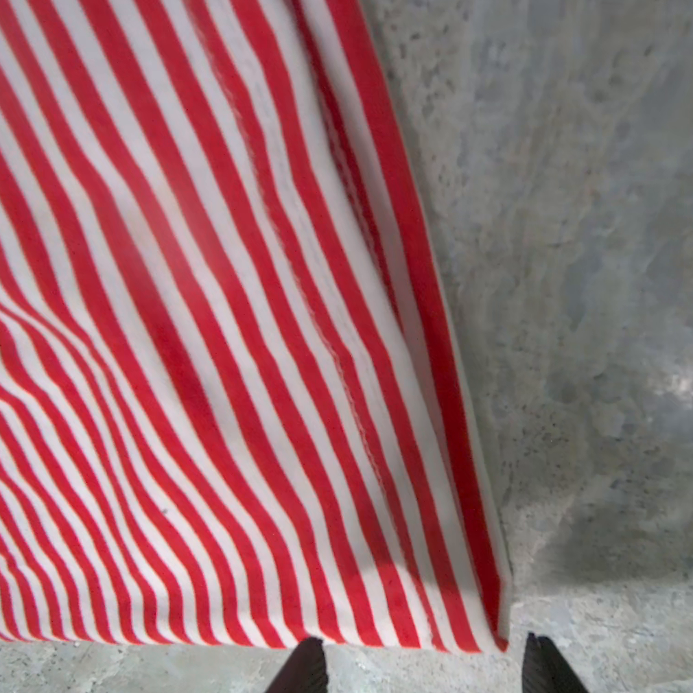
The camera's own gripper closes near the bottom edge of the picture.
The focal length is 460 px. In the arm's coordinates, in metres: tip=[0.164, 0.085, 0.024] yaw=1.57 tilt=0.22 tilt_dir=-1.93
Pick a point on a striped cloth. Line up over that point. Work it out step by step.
Striped cloth: at (109, 414)
Spot straight below the gripper: (429, 599)
Gap right in the image ≈ -0.080 m
Gap up in the image ≈ 0.037 m
Image right, in the arm's axes = (cos(yaw), sin(yaw)) = (cos(1.57), sin(1.57)) = (0.001, 1.000)
Image up, in the arm's axes = (-sin(yaw), cos(yaw)) = (-1.000, 0.001)
Move = gap right * image right + gap up * image up = -0.080 * (0.001, 1.000) + 0.037 * (-1.000, 0.001) = (-0.037, -0.080) m
New position = tip + move = (0.164, 0.085) + (-0.037, -0.080) = (0.127, 0.005) m
Distance to move = sqrt((-0.037)^2 + (-0.080)^2) = 0.088 m
Lined up before the move (within 0.02 m)? 0.088 >= 0.02, so no
